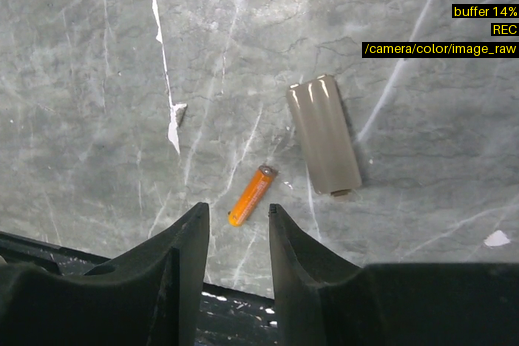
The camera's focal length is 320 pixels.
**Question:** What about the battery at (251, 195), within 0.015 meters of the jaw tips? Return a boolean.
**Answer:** false

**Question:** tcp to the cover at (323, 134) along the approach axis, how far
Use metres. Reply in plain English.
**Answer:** The cover at (323, 134) is 0.031 meters ahead.

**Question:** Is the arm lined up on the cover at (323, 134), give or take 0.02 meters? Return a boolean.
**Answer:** false

